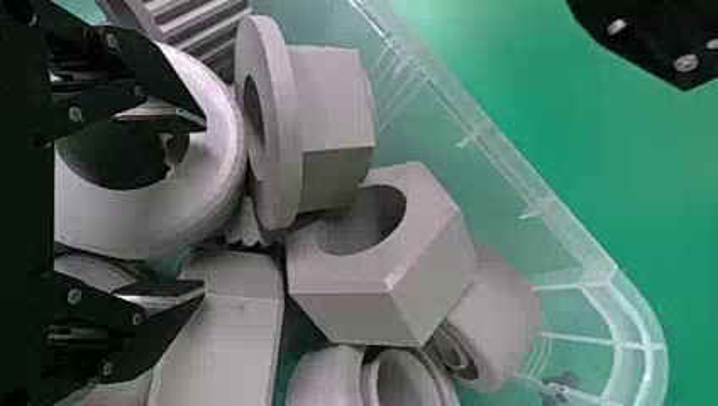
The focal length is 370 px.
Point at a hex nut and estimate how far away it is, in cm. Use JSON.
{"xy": [424, 293], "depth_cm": 15.8}
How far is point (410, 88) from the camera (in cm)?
18.2
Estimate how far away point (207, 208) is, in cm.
16.9
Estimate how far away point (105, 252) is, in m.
0.159
